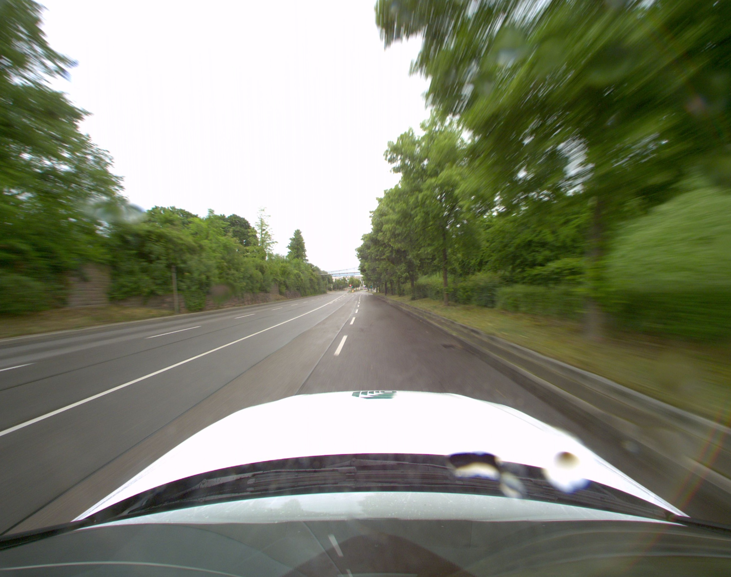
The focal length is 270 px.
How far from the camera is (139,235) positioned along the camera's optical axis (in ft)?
51.8

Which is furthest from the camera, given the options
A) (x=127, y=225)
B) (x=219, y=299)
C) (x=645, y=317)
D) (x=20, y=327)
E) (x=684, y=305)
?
(x=219, y=299)

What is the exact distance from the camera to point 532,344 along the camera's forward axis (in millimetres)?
5356

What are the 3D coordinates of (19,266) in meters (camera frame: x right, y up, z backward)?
(-13.25, 0.76, -10.32)

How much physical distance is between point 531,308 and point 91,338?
1427 cm

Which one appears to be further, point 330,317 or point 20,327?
point 330,317

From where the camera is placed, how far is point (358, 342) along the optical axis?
26.0 feet

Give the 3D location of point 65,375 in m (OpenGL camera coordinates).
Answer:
(-5.81, -1.68, -5.22)

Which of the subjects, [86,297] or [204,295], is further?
[204,295]

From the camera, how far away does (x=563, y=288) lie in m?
6.66

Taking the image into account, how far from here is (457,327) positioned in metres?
9.12

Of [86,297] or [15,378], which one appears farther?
[86,297]

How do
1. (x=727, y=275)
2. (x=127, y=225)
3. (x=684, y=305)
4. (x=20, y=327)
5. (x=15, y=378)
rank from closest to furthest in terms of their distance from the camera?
(x=684, y=305)
(x=15, y=378)
(x=727, y=275)
(x=20, y=327)
(x=127, y=225)

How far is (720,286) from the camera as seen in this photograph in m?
6.26

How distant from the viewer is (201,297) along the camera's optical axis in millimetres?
18450

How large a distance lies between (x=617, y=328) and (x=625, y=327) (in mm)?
130

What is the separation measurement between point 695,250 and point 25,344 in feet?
67.8

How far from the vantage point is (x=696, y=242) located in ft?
29.5

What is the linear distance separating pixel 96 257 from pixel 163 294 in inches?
132

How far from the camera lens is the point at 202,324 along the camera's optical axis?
1257 centimetres

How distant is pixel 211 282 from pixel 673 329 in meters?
22.5

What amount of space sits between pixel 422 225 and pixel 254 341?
28.8 feet

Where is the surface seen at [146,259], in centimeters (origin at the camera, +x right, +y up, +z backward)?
(-1353, 165, -1652)
